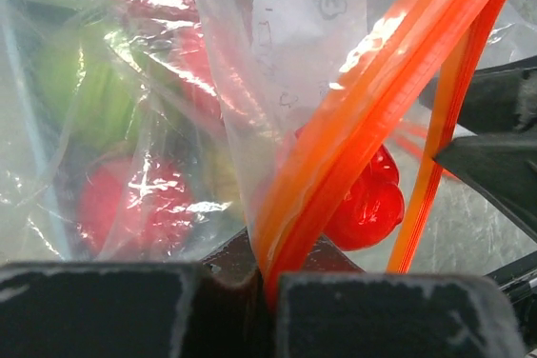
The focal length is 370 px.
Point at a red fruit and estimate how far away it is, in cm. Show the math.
Position in the image: (134, 215)
Opposite edges: (79, 208), (189, 208)
Size in the image = 189 - 79 = 110 px
True size ≈ 8.2 cm
Distance from the camera = focal length · true size / size in the image = 370 · 8.2 / 110 = 27.6 cm
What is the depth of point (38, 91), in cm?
28.4
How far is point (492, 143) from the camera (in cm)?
14.7
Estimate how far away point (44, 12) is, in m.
0.290
